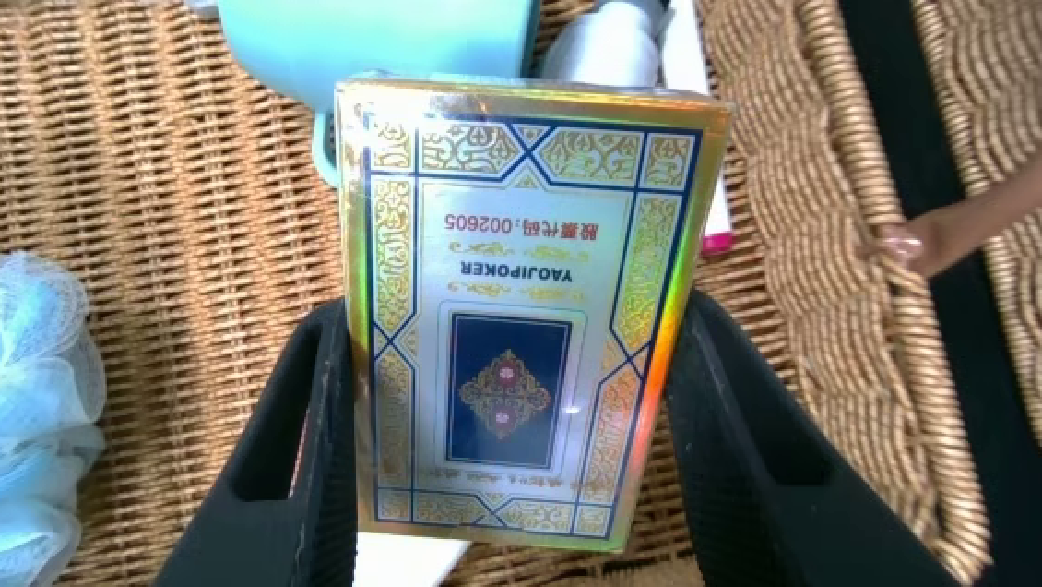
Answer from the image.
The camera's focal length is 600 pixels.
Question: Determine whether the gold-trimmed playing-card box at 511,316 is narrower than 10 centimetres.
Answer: yes

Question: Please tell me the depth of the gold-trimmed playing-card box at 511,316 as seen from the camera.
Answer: 11.0 centimetres

